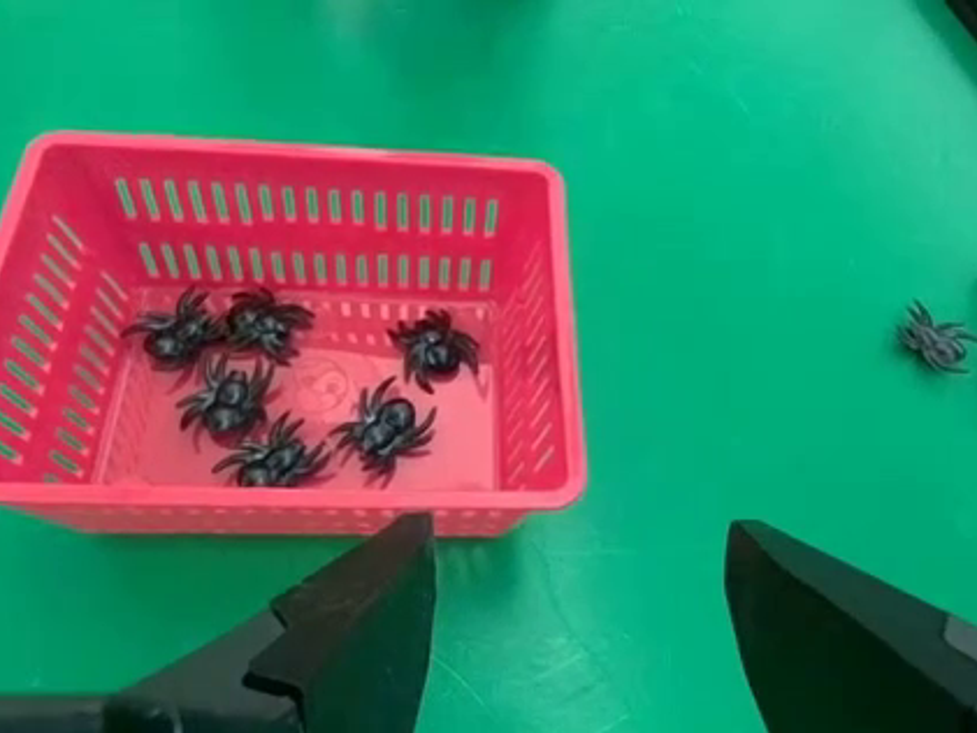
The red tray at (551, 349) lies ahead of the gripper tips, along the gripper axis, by 10.4 centimeters.
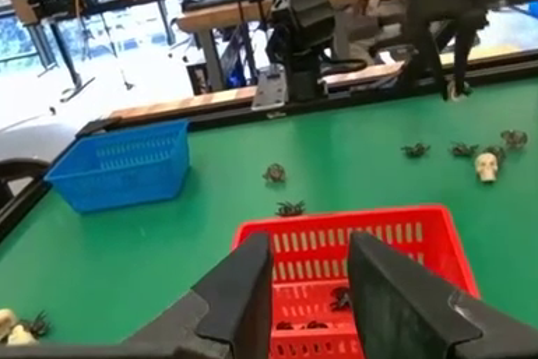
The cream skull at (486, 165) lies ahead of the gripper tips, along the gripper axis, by 31.8 centimeters.
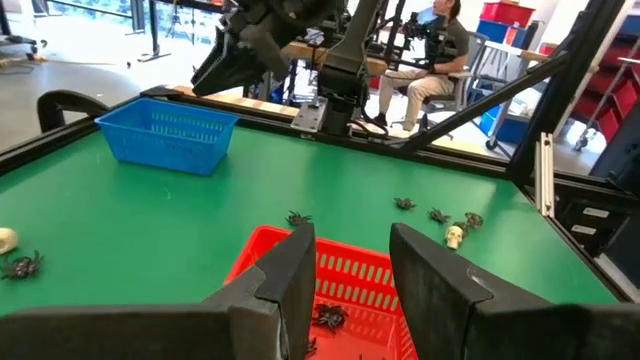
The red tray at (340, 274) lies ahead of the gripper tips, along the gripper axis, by 14.4 centimeters.
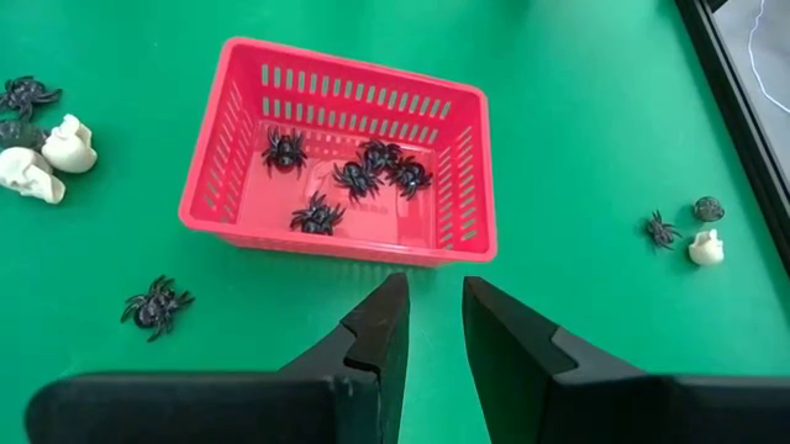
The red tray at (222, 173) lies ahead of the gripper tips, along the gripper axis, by 11.2 centimeters.
